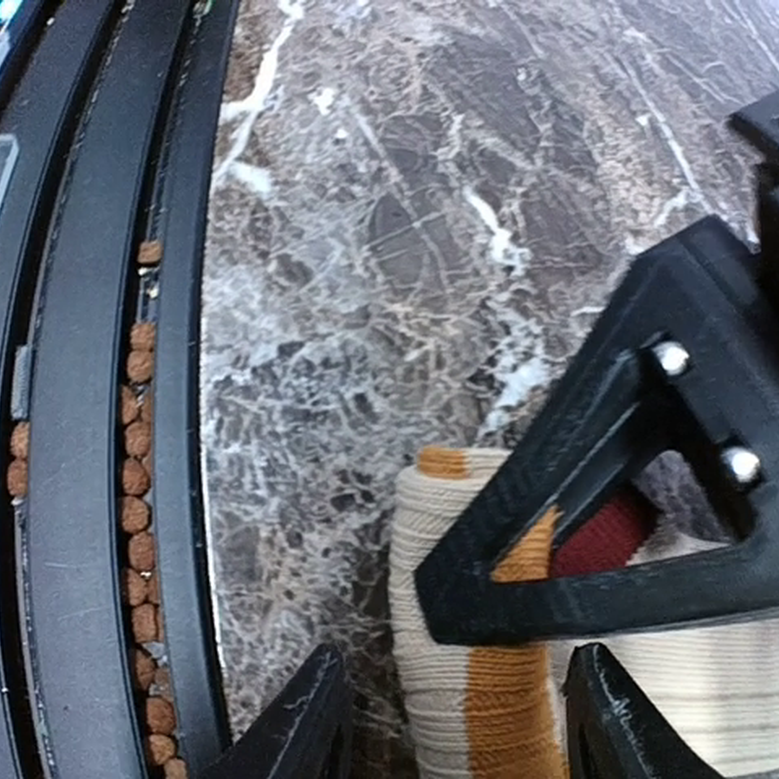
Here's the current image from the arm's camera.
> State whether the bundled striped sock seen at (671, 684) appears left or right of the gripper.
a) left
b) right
b
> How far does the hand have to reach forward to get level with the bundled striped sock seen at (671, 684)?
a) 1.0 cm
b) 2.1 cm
b
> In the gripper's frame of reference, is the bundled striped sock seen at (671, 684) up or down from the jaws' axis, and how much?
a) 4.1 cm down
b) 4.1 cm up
a
